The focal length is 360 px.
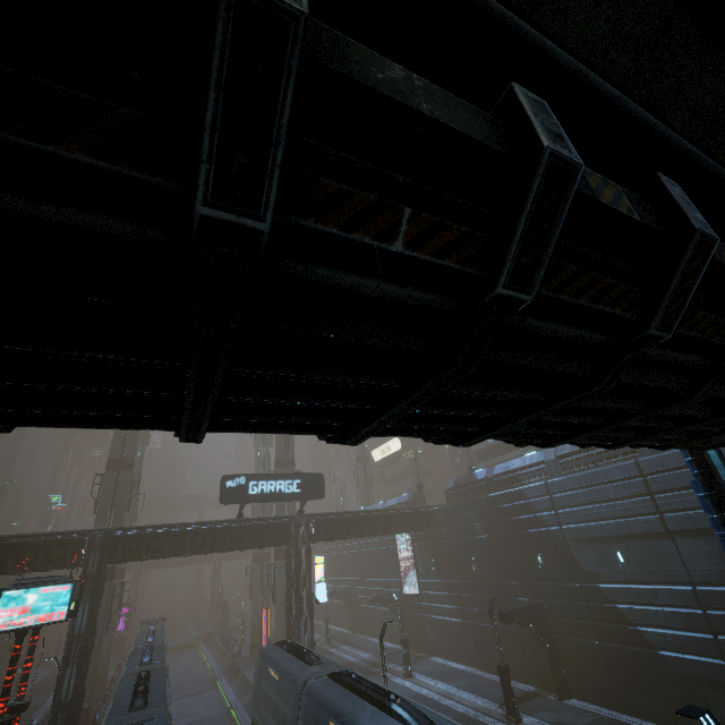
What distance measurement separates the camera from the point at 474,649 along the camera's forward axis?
94.1ft

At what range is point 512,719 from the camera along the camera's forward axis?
767 inches

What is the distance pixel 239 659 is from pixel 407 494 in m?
25.4

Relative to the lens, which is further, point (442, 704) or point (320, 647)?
point (320, 647)

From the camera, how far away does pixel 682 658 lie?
17.2 metres

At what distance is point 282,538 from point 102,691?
85.2 feet

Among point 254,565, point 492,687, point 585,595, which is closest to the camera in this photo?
point 585,595

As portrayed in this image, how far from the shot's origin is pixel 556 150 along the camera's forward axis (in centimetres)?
160

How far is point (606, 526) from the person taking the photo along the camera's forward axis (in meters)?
20.8

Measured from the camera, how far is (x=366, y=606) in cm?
4375

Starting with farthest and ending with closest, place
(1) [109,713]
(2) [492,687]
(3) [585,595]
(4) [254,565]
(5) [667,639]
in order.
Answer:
(4) [254,565]
(2) [492,687]
(3) [585,595]
(5) [667,639]
(1) [109,713]

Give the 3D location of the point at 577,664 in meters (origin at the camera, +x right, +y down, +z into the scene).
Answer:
(12.82, 18.02, 21.64)

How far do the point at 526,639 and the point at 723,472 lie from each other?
2415cm

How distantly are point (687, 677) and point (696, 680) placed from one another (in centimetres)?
37

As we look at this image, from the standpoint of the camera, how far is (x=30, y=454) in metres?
73.8

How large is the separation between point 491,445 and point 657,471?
2332 cm

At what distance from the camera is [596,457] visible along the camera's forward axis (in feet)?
72.8

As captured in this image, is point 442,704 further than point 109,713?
Yes

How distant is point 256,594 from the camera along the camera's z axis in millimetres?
42750

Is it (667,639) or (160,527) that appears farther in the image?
(160,527)

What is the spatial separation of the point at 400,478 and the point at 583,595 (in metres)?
42.9

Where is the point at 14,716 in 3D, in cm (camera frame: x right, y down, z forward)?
(-1312, 1334, 1366)

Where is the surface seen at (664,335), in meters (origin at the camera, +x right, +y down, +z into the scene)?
(2.00, -0.18, 2.40)
